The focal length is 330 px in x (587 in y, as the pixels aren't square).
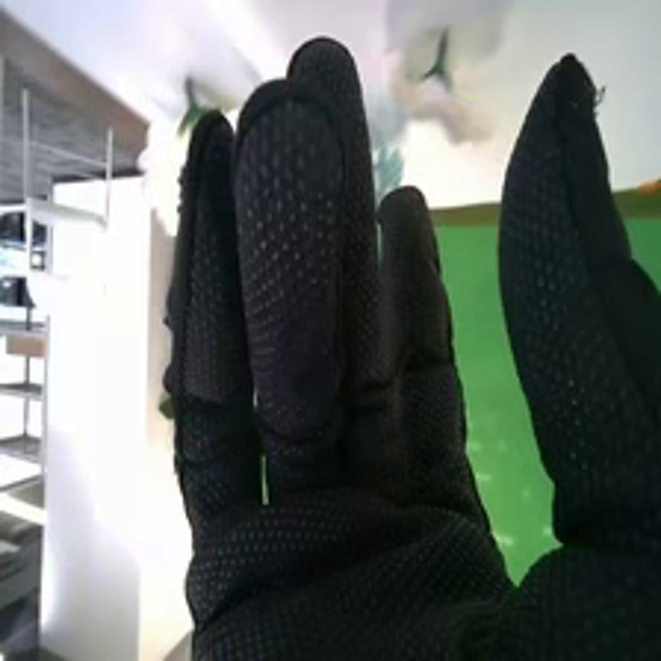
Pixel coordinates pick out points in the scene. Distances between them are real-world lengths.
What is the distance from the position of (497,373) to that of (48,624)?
11.972 feet

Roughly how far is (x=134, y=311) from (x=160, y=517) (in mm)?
1003

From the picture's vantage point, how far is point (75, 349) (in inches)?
110.01

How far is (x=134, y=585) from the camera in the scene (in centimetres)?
263.9

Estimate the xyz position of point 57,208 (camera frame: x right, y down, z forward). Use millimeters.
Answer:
(-1776, -436, 2124)

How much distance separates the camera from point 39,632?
2845mm

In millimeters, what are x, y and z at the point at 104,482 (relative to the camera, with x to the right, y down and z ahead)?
(-1878, 710, 2710)

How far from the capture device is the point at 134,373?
269.0cm

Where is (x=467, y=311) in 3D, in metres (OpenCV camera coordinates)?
(0.433, -0.031, 1.077)

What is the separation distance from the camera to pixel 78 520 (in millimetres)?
2749

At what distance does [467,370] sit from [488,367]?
0.063 m

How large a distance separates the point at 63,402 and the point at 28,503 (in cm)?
112.9

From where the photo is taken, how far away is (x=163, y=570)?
284.5cm

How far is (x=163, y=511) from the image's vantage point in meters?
2.833

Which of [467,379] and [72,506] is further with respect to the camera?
[72,506]

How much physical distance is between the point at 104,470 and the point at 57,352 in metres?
0.736

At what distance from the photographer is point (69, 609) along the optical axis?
9.033ft

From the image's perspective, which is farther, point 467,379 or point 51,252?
point 51,252

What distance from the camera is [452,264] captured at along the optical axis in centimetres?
108.5

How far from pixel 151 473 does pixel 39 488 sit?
1594mm

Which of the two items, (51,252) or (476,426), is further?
(51,252)
